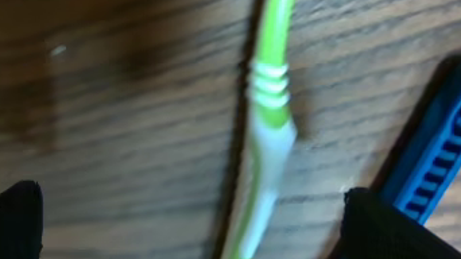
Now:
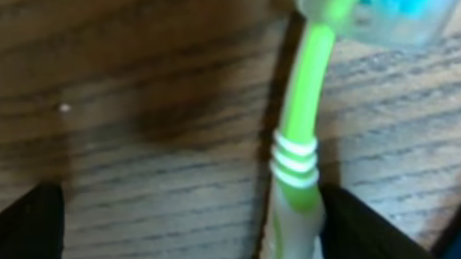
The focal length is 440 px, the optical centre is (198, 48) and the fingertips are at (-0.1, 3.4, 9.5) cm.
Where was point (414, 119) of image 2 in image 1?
[366, 50]
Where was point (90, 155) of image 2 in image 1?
[80, 96]
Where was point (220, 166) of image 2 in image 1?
[201, 100]
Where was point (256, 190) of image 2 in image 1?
[234, 120]
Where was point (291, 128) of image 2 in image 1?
[266, 53]
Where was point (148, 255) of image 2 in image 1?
[135, 190]
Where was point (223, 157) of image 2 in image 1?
[203, 91]
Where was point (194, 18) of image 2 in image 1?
out of view
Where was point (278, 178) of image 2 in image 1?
[255, 102]
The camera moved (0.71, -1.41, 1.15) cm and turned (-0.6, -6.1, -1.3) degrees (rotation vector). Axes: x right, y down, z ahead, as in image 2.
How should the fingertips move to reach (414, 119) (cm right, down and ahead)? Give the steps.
Match in image 1: (366, 50)
Lens distortion: small
With the camera's turn undone = (366, 50) rotated by (0.6, 6.1, 1.3) degrees = (422, 50)
Disparity in y = 50 - 119 = -69 px
Pixels from centre = 50 - 48 = 2 px
Depth = (focal length * move down - pixels from centre * move ahead) / disparity = (440 * (-1.41) - 2 * 1.15) / (-69) = (-620.4 - 2.3) / (-69) = -622.7 / (-69) = 9.0 cm
Right of the camera = (x - centre x) * depth / focal length = (414 - 198) * 9.0 / 440 = 4.4 cm
Down from the camera = (y - centre y) * depth / focal length = (119 - 48) * 9.0 / 440 = 1.5 cm
From the fingertips = (right, down, depth) - fingertips = (4.4, 1.5, 9.0) - (-0.1, 3.4, 9.5) = (4.5, -1.9, -0.5) cm
If I closed now, would that point be between the fingertips? no
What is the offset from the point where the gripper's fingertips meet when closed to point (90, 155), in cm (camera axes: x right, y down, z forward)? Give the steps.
Match in image 1: (80, 96)
Lens distortion: small
With the camera's turn undone = (80, 96) rotated by (0.6, 6.1, 1.3) degrees = (128, 88)
Disparity in y = 88 - 155 = -67 px
Pixels from centre = 88 - 48 = 40 px
Depth = (focal length * move down - pixels from centre * move ahead) / disparity = (440 * (-1.41) - 40 * 1.15) / (-67) = (-620.4 - 46) / (-67) = -666.4 / (-67) = 9.9 cm
Right of the camera = (x - centre x) * depth / focal length = (90 - 198) * 9.9 / 440 = -2.4 cm
Down from the camera = (y - centre y) * depth / focal length = (155 - 48) * 9.9 / 440 = 2.4 cm
From the fingertips = (right, down, depth) - fingertips = (-2.4, 2.4, 9.9) - (-0.1, 3.4, 9.5) = (-2.3, -1.0, 0.4) cm
If I closed now, would that point be between the fingertips? maybe
